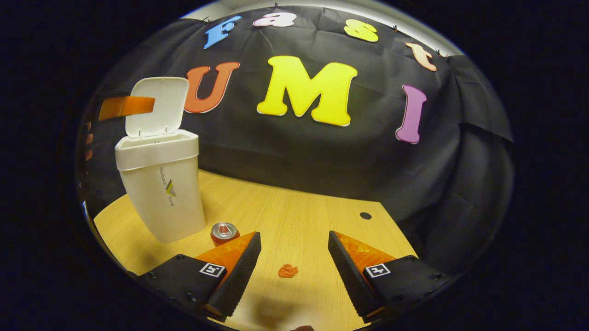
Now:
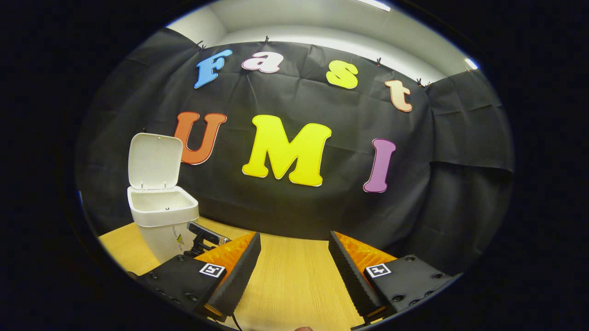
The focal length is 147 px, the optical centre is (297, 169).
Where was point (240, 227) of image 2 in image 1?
[255, 181]
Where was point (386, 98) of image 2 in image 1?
[410, 55]
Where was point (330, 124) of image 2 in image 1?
[355, 66]
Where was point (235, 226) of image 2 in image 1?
[248, 180]
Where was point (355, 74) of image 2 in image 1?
[374, 32]
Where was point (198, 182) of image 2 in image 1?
[207, 130]
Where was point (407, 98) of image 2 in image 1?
[429, 60]
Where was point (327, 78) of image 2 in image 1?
[345, 31]
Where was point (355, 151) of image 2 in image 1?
[385, 94]
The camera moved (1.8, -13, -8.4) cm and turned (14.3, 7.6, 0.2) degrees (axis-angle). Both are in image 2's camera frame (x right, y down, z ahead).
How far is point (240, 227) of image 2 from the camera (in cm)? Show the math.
Match in image 1: (255, 181)
Lens distortion: too large to triangulate
Estimated depth: about 68.3 cm
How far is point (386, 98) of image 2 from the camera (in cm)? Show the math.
Match in image 1: (410, 55)
Lens distortion: too large to triangulate
Estimated depth: about 68.4 cm
